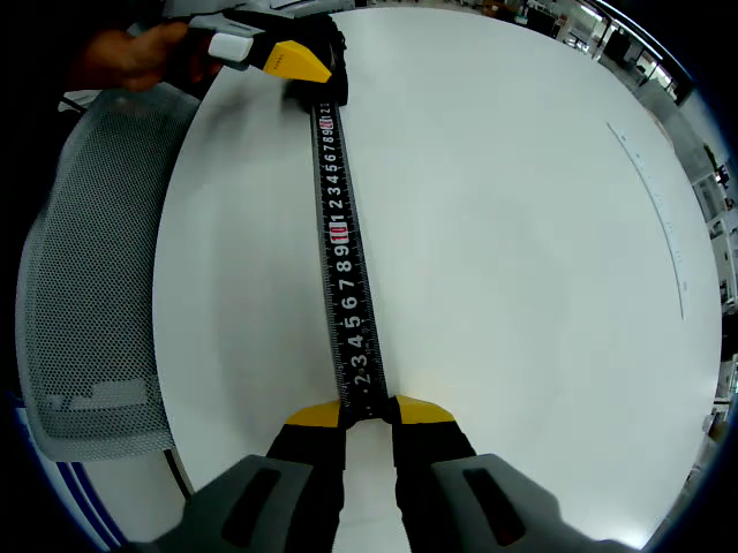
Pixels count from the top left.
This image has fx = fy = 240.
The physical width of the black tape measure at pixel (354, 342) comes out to 22 mm.
